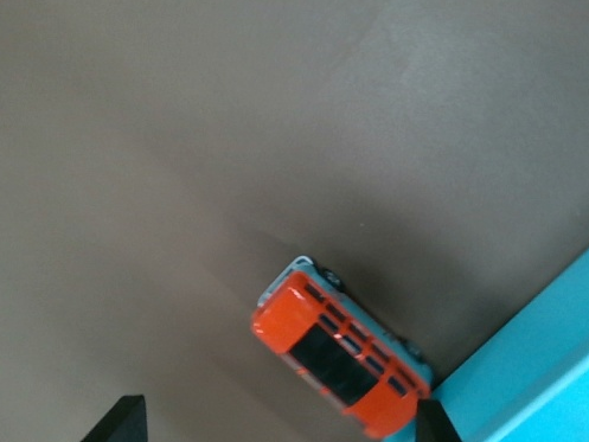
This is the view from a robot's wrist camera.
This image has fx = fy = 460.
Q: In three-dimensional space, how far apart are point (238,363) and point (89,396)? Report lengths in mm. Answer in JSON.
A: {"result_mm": 130}
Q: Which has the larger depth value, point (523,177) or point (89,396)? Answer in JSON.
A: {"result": "point (89,396)"}
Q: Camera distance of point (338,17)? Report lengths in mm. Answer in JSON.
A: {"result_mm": 278}
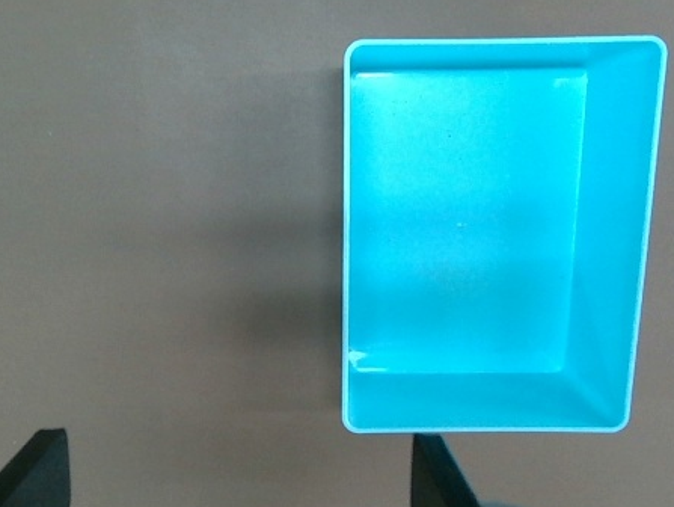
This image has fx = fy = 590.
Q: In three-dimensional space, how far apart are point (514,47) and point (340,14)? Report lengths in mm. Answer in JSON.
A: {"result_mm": 160}
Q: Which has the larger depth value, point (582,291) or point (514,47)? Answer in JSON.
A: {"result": "point (582,291)"}
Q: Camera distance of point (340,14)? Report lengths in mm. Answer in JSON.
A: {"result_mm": 527}
